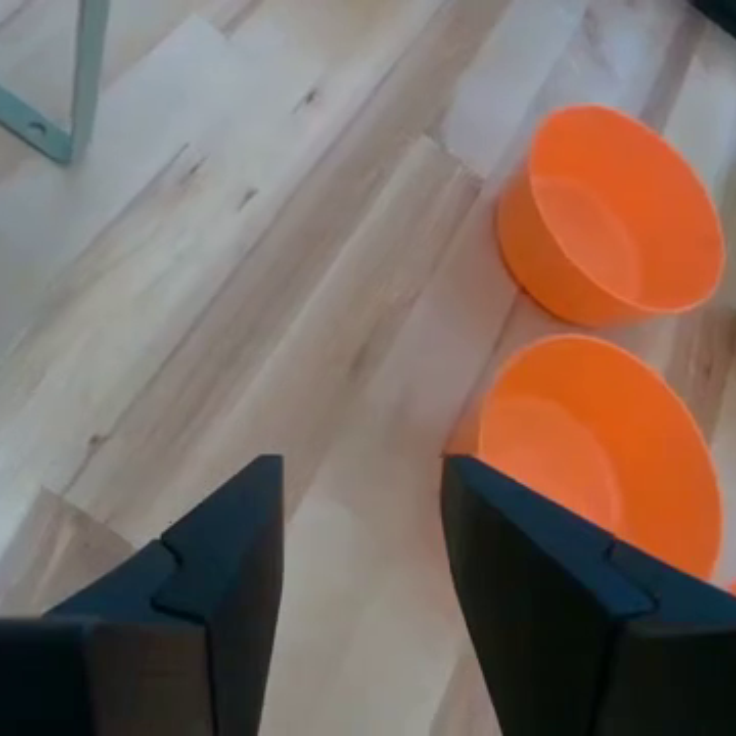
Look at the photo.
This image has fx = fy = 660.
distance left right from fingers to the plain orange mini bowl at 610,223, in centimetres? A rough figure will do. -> 16 cm right
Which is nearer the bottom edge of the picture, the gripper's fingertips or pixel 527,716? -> pixel 527,716
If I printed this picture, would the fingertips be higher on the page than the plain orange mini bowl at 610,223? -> no
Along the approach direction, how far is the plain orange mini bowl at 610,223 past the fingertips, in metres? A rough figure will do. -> 0.29 m
